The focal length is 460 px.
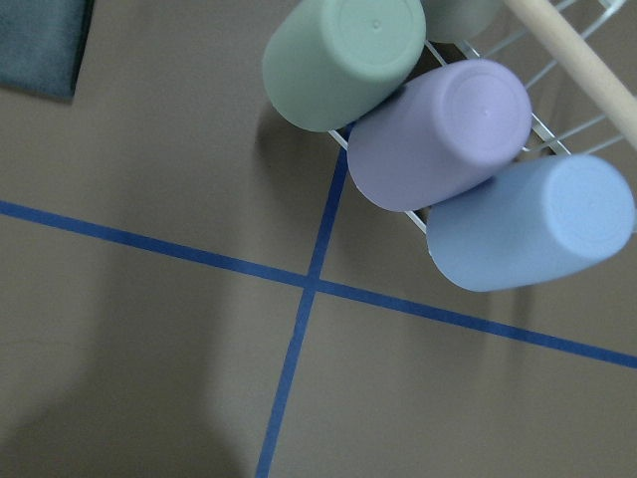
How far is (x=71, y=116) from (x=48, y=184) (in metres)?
0.06

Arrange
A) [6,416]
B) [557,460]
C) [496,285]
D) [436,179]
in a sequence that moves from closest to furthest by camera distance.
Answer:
1. [436,179]
2. [496,285]
3. [6,416]
4. [557,460]

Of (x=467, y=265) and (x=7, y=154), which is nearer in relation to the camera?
(x=467, y=265)

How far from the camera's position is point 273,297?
1.191 ft

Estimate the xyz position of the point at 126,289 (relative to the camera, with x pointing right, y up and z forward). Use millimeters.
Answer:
(-148, -40, 354)

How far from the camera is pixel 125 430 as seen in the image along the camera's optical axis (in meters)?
0.35

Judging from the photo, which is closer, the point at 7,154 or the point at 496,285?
the point at 496,285

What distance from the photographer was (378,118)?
0.26m

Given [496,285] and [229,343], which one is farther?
[229,343]

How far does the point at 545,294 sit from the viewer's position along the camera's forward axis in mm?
381

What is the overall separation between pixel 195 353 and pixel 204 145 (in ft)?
0.53

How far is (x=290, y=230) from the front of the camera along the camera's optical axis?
1.196 ft

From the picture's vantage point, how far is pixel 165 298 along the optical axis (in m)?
0.36

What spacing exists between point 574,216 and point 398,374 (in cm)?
20.1

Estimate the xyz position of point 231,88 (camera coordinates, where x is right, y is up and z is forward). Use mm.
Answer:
(-69, 117, 362)

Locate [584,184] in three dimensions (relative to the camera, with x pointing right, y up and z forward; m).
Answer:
(0.128, 0.025, 0.221)

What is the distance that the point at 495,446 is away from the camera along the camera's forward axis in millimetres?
376

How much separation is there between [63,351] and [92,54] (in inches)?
8.98

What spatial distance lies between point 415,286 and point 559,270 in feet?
0.48

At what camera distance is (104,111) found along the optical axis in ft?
1.16

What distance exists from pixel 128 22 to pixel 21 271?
0.681ft

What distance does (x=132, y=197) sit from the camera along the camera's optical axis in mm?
355

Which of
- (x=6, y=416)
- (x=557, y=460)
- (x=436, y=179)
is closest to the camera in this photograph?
(x=436, y=179)
